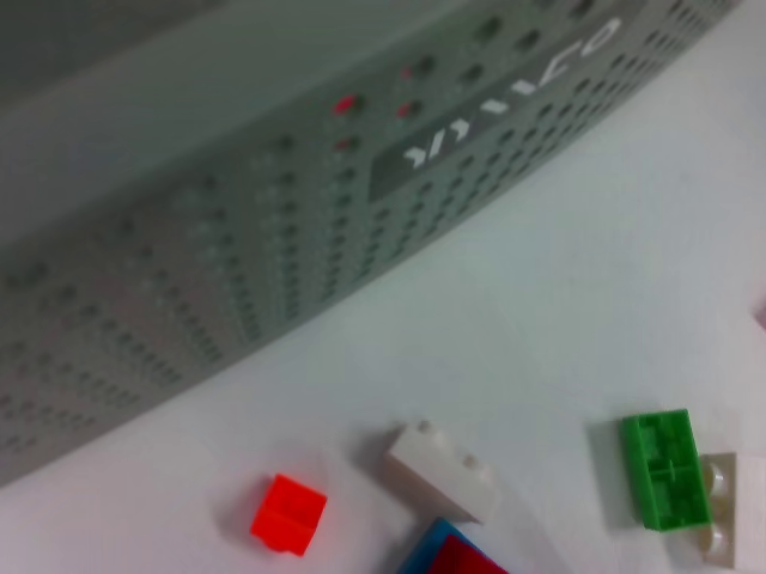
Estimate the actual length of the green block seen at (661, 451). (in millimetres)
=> Approximately 31 mm.
